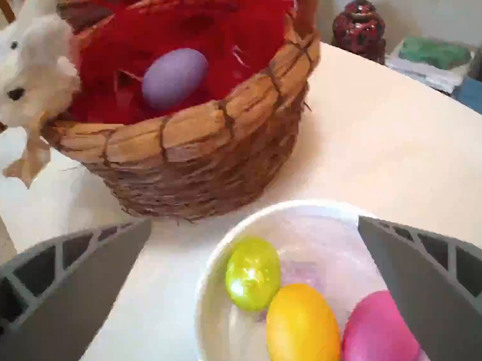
Query: How much length does the purple egg near (175, 77) have? A rough figure will do.
Result: 2 in
Query: ok so the green egg near (252, 273) and the yellow egg near (302, 331), which one is further away from the camera in this shot
Result: the green egg
Query: What's the depth to the pink egg near (375, 343)? A rough figure will do.
Result: 6 in
